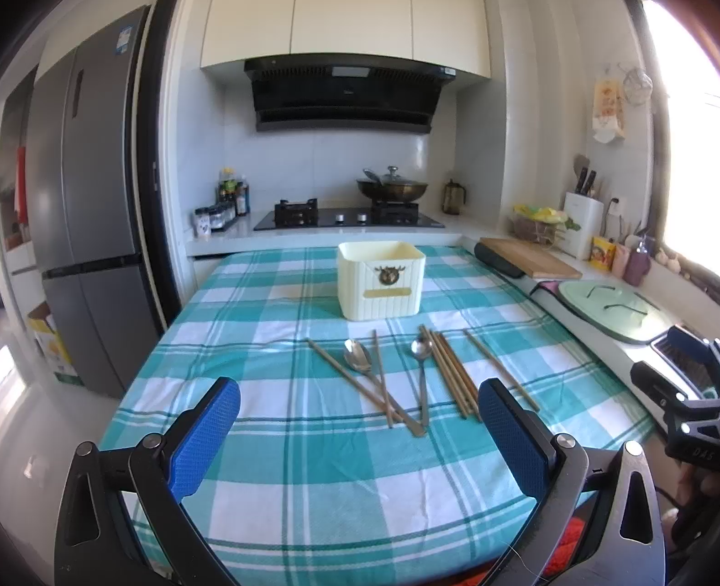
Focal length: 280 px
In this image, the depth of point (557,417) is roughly 309 millimeters.
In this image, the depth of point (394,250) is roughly 628 millimeters.
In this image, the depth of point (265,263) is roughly 833 millimeters.
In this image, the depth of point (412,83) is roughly 1043 millimeters.
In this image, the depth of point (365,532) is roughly 195 millimeters.
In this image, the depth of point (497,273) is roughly 782 millimeters.
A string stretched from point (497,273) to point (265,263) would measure 709 millimeters.
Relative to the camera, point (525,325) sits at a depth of 540 millimeters.
